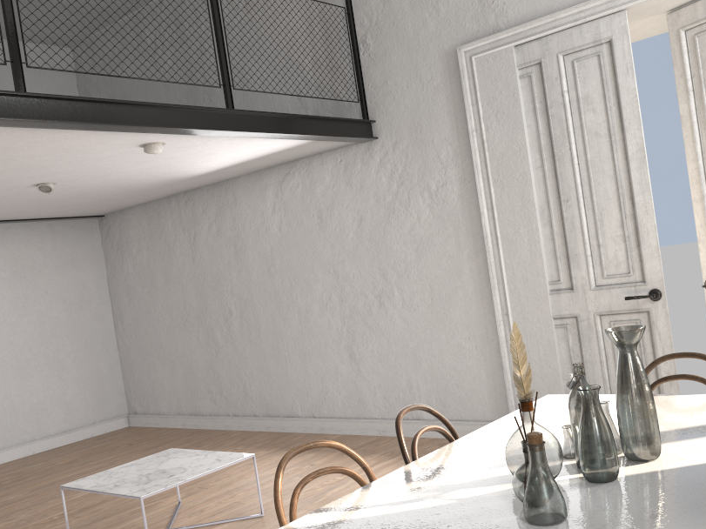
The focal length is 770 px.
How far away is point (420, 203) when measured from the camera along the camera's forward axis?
6088 millimetres

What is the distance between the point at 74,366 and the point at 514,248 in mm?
5282

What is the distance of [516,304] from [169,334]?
13.6ft

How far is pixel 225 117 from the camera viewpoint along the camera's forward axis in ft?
16.7

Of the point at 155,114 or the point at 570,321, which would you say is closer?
the point at 155,114

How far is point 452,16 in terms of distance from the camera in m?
5.76

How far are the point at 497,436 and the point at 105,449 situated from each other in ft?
19.4

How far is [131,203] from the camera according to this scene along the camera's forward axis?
8089mm

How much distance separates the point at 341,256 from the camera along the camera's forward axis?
6640 mm

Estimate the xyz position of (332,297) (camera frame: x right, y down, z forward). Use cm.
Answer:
(-18, 29, 675)

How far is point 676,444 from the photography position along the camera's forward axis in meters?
2.34

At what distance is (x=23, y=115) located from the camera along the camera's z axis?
4.00m

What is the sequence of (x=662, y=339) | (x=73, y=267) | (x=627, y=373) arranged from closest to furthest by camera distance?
(x=627, y=373) < (x=662, y=339) < (x=73, y=267)

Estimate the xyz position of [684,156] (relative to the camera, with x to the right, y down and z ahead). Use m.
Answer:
(18.32, -5.98, 43.35)

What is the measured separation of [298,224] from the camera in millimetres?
6930

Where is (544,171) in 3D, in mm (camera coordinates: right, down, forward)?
(1336, -646, 5447)

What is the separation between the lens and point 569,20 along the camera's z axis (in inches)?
205

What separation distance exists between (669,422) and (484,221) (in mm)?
3211

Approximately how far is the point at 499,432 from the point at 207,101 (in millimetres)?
5578

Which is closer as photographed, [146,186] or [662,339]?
[662,339]

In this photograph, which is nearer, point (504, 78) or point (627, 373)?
point (627, 373)

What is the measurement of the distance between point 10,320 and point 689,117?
663 centimetres

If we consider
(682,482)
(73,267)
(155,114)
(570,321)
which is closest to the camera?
(682,482)
